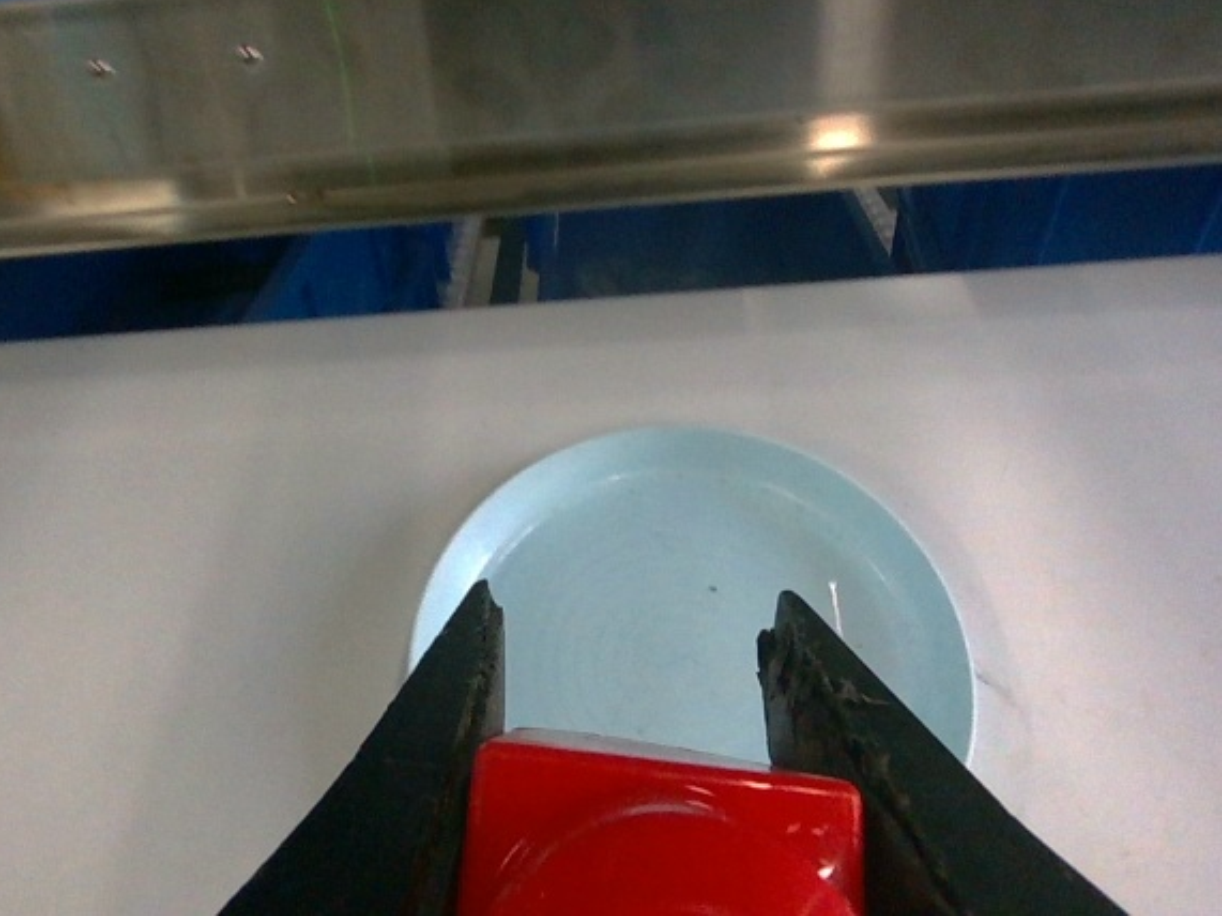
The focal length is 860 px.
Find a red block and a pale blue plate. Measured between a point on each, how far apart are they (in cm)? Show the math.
Red block: at (664, 831), depth ≈ 6.6 cm
Pale blue plate: at (688, 598), depth ≈ 31.4 cm
Gap in the image plane ≈ 5.3 cm
Depth gap = 31.4 − 6.6 = 24.8 cm
Total distance = √(gap in the image plane² + depth gap²) = √(5.3² + 24.8²) = 25.4 cm
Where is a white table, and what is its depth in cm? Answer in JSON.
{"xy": [112, 533], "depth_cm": 36.5}
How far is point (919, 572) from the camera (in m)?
0.299
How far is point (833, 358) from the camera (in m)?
0.392
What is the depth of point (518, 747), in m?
0.072
